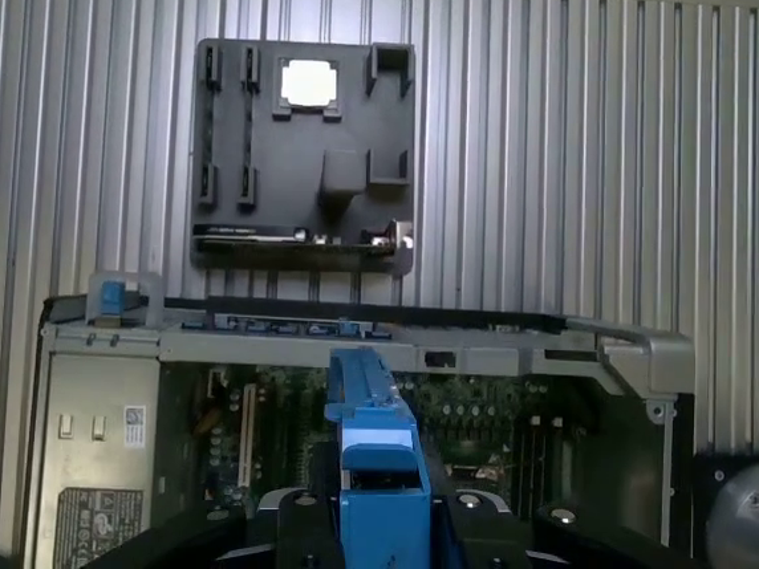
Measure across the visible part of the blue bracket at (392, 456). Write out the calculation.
True span ≈ 1.7 cm
Edge pixels: (342, 463), (422, 453)
Span in pixels = sqrt((422 - 342)^2 + (463 - 453)^2) = 81 px
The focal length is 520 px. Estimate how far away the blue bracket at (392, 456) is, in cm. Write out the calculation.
Distance from the camera = focal length * true span / span in pixels = 520 * 1.7 / 81 = 10.9 cm
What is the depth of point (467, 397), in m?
0.476
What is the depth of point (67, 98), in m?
0.489
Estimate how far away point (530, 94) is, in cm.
51.4
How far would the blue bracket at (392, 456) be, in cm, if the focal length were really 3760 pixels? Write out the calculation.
Distance from the camera = focal length * true span / span in pixels = 3760 * 1.7 / 81 = 78.9 cm
